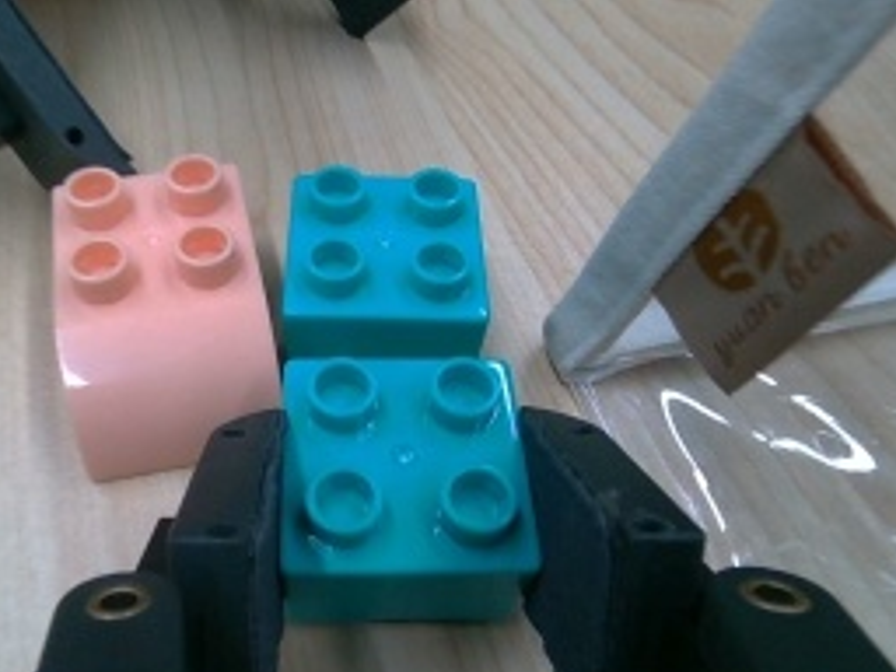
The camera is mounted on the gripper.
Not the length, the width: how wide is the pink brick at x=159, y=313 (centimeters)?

approximately 3.0 cm

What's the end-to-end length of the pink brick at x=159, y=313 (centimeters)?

approximately 5.0 cm

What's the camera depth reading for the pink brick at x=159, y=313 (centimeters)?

approximately 11.1 cm

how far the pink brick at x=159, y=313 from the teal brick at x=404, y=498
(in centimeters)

approximately 4.9 cm

